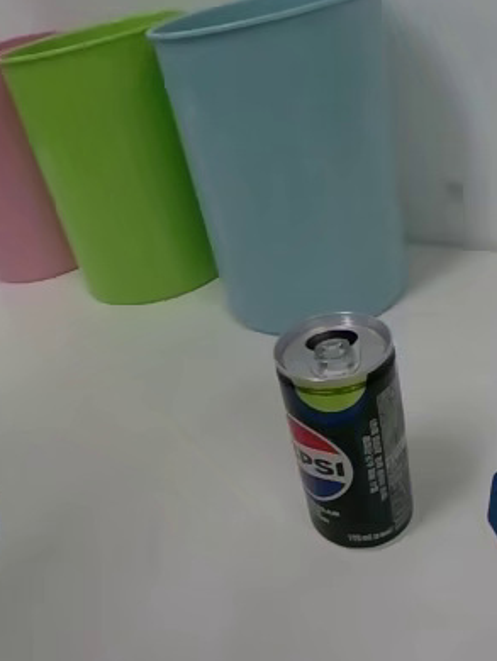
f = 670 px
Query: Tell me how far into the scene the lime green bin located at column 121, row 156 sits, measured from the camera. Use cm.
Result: Depth: 52.0 cm.
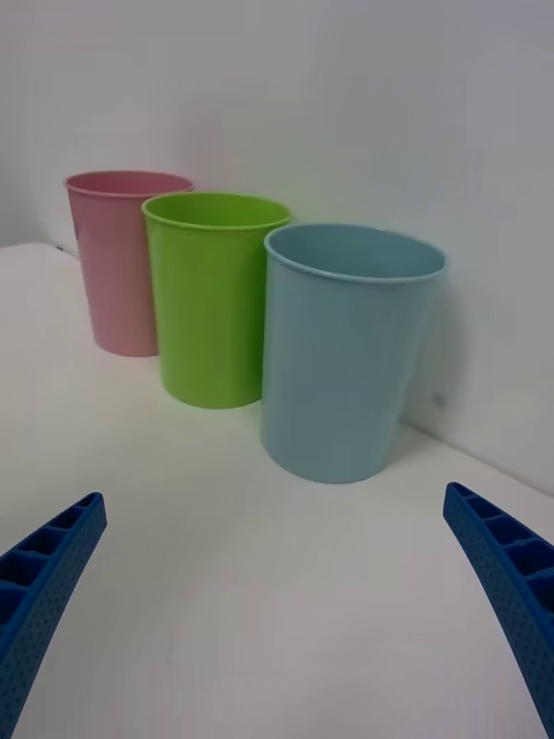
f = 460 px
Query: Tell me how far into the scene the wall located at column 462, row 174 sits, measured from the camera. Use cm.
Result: Depth: 41.4 cm.
